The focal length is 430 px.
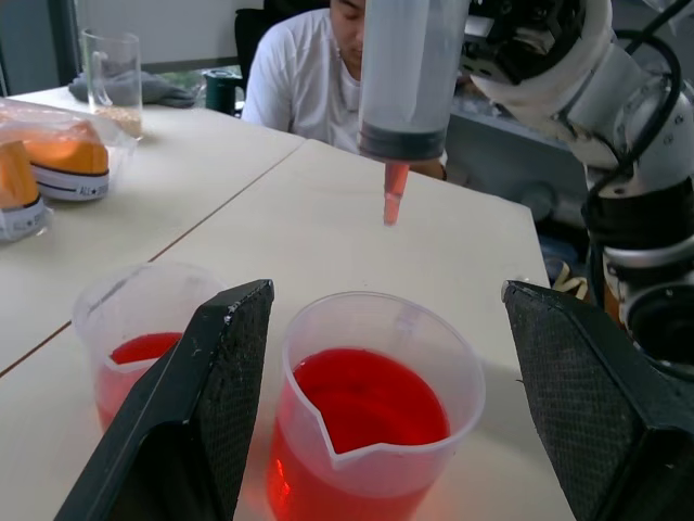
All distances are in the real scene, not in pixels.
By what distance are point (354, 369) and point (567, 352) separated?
181 mm

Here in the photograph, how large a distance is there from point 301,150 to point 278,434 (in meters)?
0.580

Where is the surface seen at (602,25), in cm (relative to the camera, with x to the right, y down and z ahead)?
(11.3, -10.5, 18.6)

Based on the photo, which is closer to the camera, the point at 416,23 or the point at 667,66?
the point at 416,23

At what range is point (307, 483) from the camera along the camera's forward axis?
183mm

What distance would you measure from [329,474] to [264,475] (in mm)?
91

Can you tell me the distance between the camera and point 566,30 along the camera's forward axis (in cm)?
18.5

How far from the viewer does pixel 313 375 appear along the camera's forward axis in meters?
0.234

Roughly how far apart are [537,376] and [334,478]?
0.382 ft

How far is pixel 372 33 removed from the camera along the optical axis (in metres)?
0.153

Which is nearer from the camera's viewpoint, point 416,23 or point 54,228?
point 416,23

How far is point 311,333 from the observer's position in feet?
0.757

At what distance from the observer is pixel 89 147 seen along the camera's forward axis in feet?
1.348

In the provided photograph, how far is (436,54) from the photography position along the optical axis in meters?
0.153

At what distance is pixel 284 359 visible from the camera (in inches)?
7.07

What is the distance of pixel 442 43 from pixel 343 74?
0.864 m

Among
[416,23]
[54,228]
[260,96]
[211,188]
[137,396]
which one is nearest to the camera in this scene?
[137,396]

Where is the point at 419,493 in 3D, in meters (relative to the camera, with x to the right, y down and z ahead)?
(0.032, 0.104, 0.191)

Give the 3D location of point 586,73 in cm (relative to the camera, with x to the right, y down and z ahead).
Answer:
(12.0, -9.5, 21.3)

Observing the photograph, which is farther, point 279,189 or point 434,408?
point 279,189

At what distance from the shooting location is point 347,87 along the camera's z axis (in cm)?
95.5

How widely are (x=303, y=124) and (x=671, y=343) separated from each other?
869mm

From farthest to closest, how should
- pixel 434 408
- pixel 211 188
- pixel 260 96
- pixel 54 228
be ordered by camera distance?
pixel 260 96, pixel 211 188, pixel 54 228, pixel 434 408
